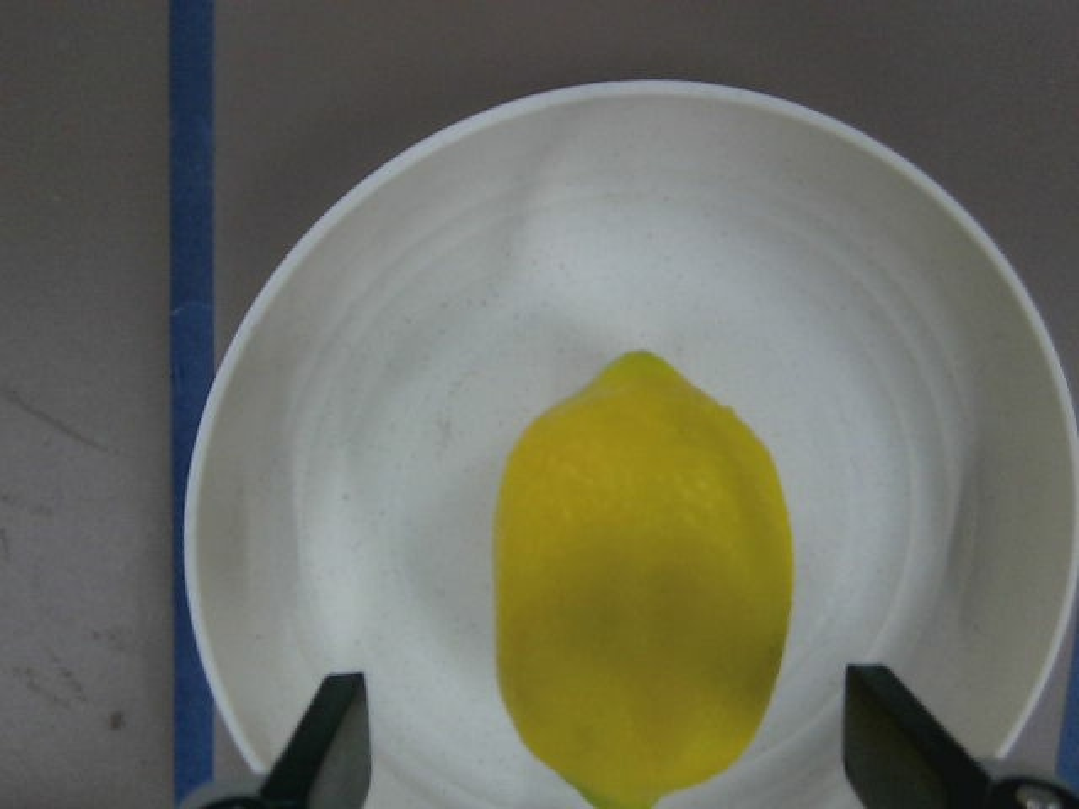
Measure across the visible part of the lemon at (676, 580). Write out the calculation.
True size ≈ 5.4 cm
Edge pixels: (496, 580), (791, 580)
Size in pixels = 791 - 496 = 295 px
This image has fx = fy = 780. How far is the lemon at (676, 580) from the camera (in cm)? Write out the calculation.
Depth = focal length * true size / size in pixels = 780 * 5.4 / 295 = 14.3 cm
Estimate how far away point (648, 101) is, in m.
0.17
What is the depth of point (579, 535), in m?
0.14
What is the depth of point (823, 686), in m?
0.20
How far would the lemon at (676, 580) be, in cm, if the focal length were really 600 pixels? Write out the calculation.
Depth = focal length * true size / size in pixels = 600 * 5.4 / 295 = 11.0 cm
